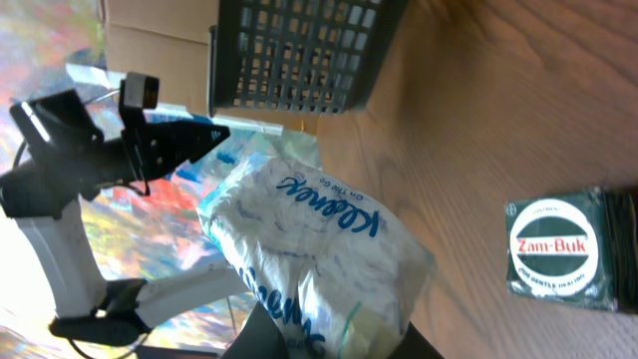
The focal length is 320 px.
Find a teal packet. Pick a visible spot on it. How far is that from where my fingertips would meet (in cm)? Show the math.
Where the fingertips would meet: at (315, 296), depth ≈ 9.5 cm
Teal packet: at (572, 250), depth ≈ 17.6 cm
Forward = object depth - fingertip depth = 17.6 - 9.5 = 8.1 cm
Right of the fingertips ≈ 14.1 cm
Down from the fingertips ≈ 0.5 cm
Total distance = √(forward² + right² + down²) = √(8.1² + 14.1² + 0.5²) = 16.3 cm
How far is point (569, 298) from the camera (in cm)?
17.4
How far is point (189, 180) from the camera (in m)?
1.112
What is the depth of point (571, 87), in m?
0.214
